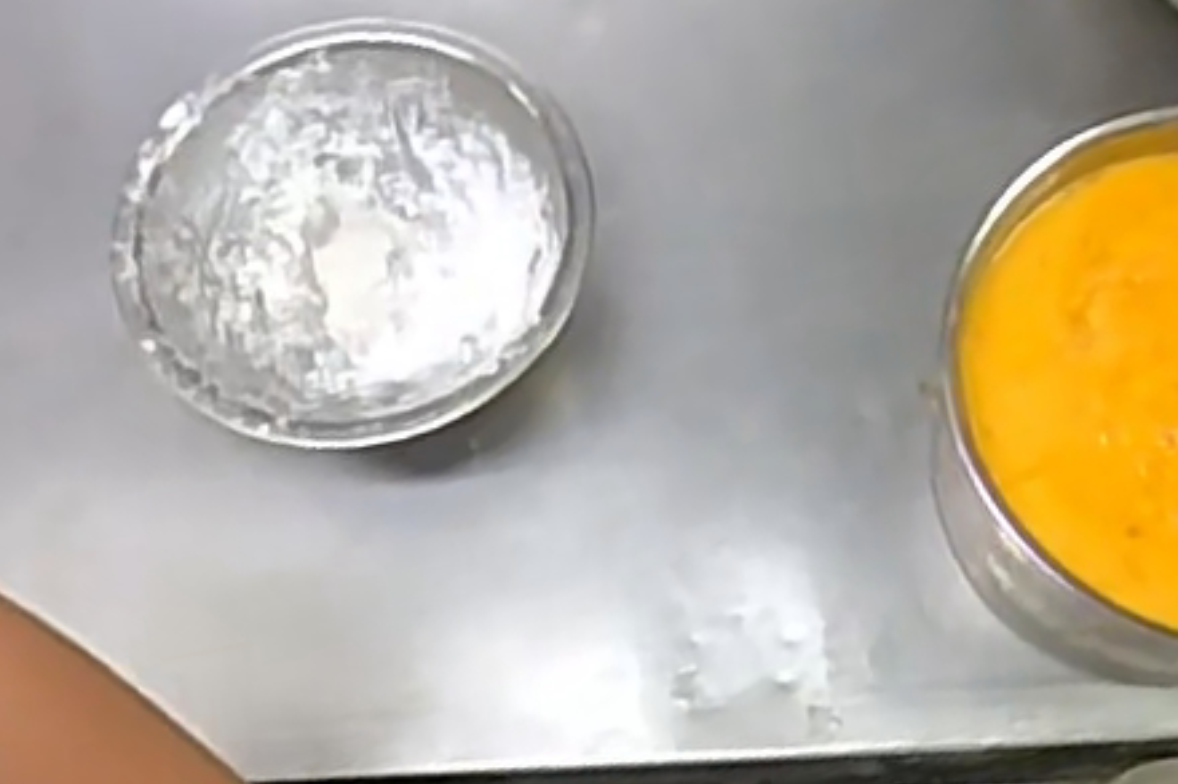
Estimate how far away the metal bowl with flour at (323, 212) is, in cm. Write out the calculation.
Endpoints: (111, 237), (590, 237)
True size: about 18.9 cm
Size in the image = 590 - 111 = 479 px
Focal length: about 1570 px
Distance = focal length * true size / size in the image = 1570 * 18.9 / 479 = 61.9 cm
